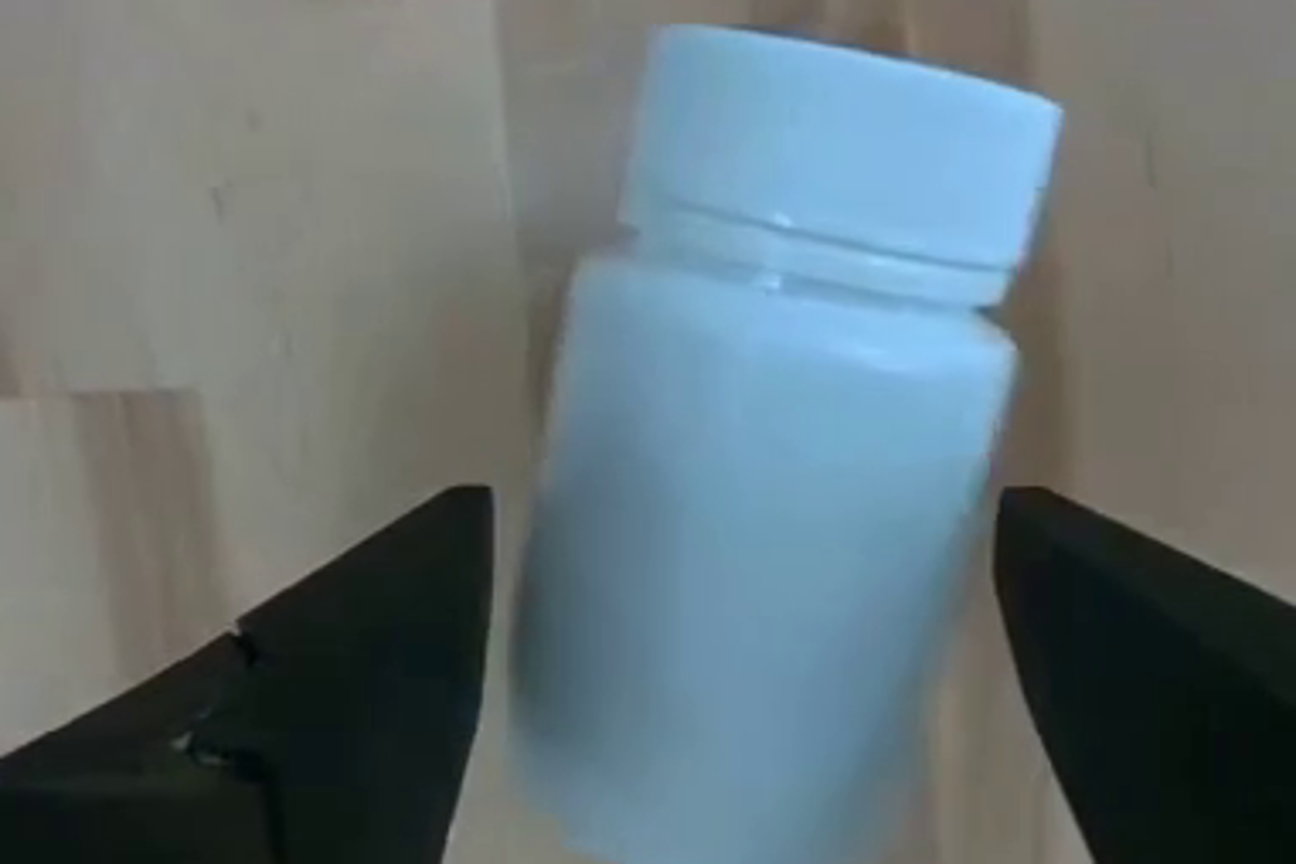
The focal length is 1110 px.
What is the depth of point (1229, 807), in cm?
7.2
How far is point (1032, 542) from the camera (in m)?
0.098
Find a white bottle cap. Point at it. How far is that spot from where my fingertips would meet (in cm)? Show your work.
Where the fingertips would meet: pixel (771, 546), depth ≈ 10.9 cm
White bottle cap: pixel (855, 147), depth ≈ 8.5 cm
Ahead = object depth - fingertip depth = 8.5 - 10.9 = -2.4 cm
Right of the fingertips ≈ 0.4 cm
Down from the fingertips ≈ -3.5 cm
Distance = √(ahead² + right² + down²) = √((-2.4)² + 0.4² + (-3.5)²) = 4.3 cm
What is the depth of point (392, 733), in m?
0.075
